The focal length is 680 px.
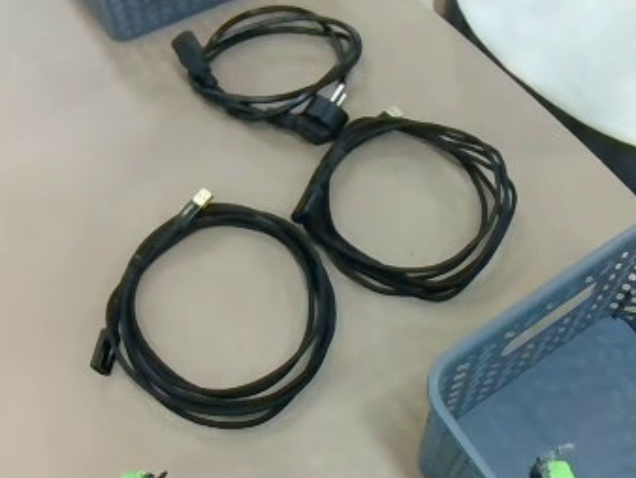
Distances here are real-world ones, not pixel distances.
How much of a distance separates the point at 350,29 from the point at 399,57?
55 mm

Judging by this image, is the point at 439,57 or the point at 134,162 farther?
the point at 439,57

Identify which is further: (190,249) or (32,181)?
(32,181)

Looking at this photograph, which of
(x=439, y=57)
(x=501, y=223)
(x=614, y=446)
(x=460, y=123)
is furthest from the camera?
(x=439, y=57)

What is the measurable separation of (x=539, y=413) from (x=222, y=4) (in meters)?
0.509

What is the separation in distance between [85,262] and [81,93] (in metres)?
0.194

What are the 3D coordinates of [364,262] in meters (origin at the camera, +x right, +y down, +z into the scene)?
(0.034, 0.017, 0.499)

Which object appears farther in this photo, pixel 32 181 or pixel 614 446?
pixel 32 181

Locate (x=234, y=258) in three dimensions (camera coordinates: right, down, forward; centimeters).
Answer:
(-6.4, 1.5, 51.6)

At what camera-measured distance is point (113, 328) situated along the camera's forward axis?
47.4 cm

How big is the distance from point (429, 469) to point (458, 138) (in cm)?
27.8

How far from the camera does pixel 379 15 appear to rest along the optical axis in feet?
2.228

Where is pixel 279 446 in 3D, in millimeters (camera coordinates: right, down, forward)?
(-26, 137, 436)

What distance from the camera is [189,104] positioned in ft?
1.989

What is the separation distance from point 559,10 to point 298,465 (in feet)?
1.446

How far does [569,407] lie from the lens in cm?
44.8

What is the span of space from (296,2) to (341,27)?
0.081 metres

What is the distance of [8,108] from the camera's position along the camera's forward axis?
1.997 ft

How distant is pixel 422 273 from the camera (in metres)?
0.492

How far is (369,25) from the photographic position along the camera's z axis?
67.2 centimetres

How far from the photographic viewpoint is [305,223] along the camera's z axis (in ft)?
1.710

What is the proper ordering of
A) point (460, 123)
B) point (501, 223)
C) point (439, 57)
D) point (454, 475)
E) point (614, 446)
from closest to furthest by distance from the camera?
1. point (454, 475)
2. point (614, 446)
3. point (501, 223)
4. point (460, 123)
5. point (439, 57)

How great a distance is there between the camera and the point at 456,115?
1.974 ft
